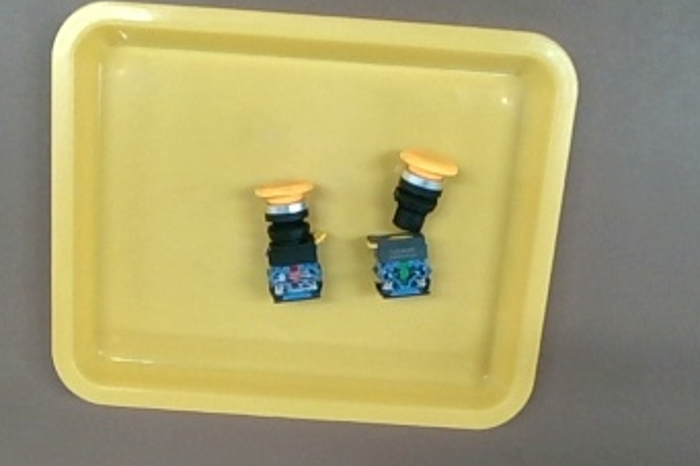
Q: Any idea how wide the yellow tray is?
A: 330 mm.
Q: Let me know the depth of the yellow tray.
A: 530 mm.
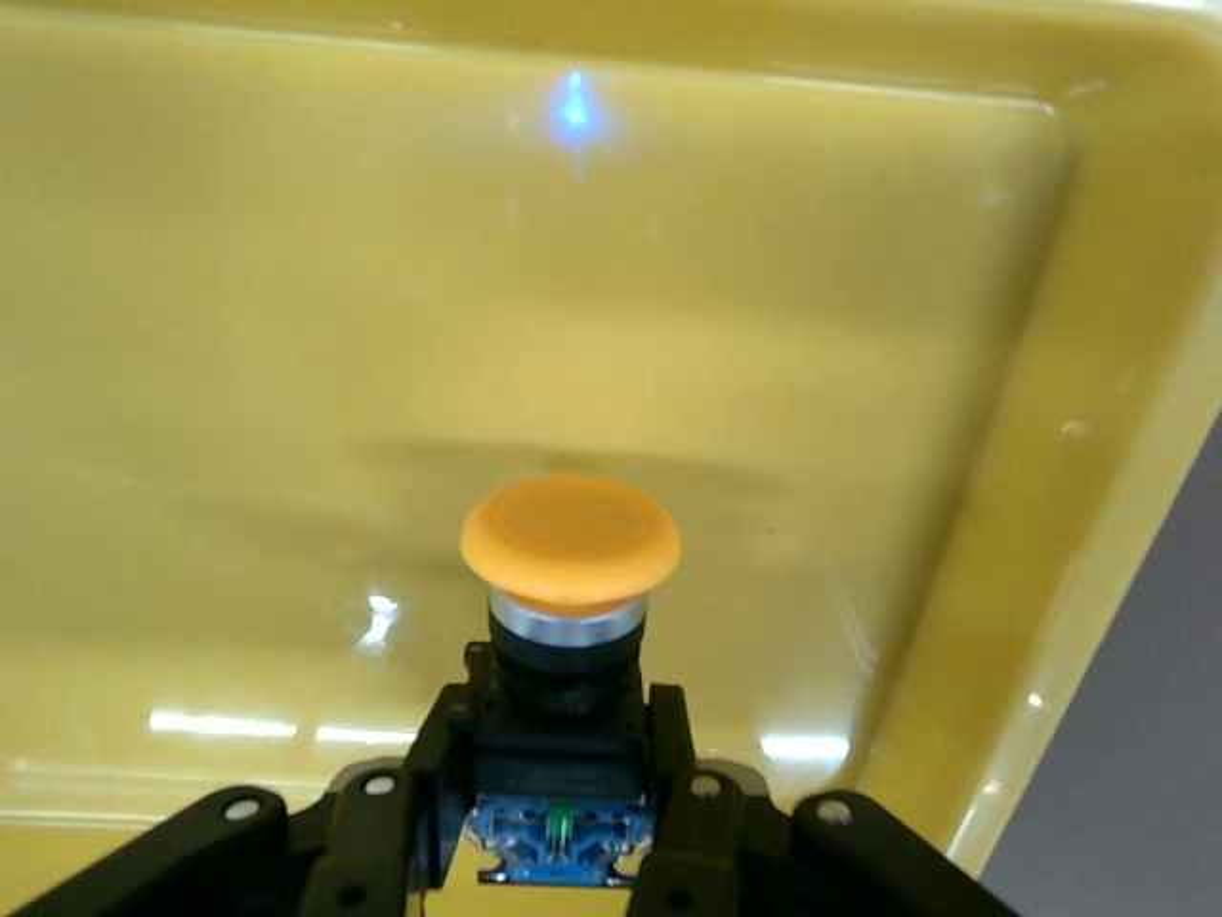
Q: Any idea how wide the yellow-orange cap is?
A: 36 mm.
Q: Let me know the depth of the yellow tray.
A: 145 mm.
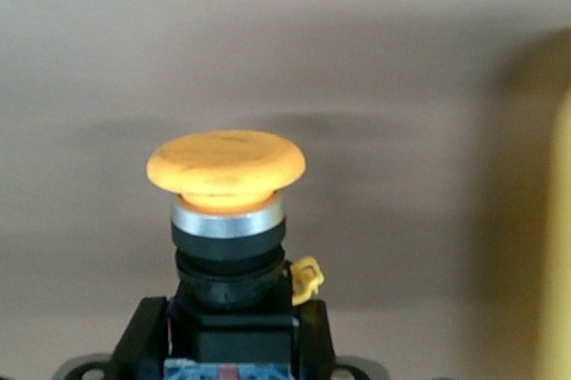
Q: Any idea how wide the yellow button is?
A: 39 mm.
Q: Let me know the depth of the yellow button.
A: 136 mm.
